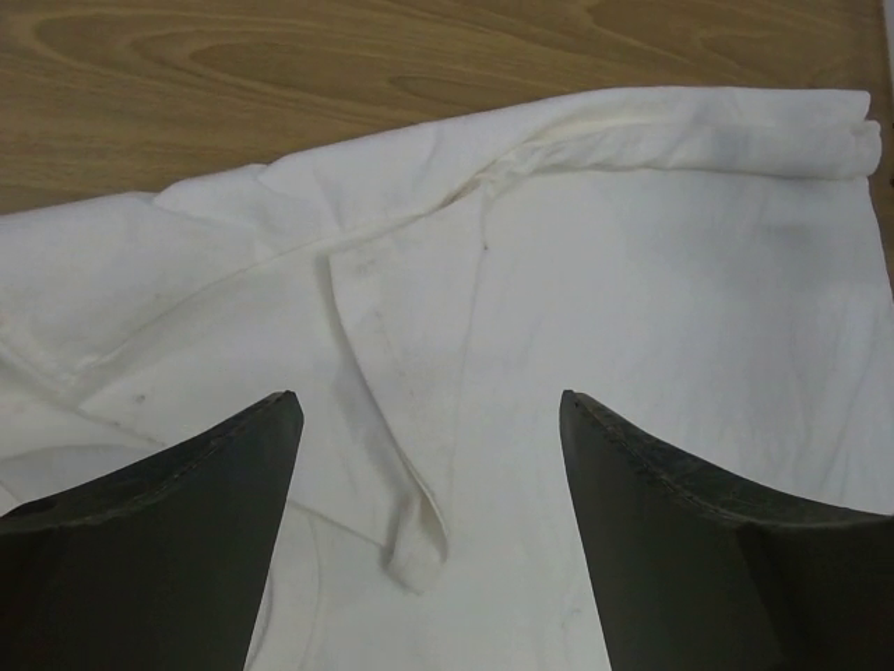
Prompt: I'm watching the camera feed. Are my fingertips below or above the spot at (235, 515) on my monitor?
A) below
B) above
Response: B

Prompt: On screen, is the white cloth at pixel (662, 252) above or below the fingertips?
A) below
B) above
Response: B

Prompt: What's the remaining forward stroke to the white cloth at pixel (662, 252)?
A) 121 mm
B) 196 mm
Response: B

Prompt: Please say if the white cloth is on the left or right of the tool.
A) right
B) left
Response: A

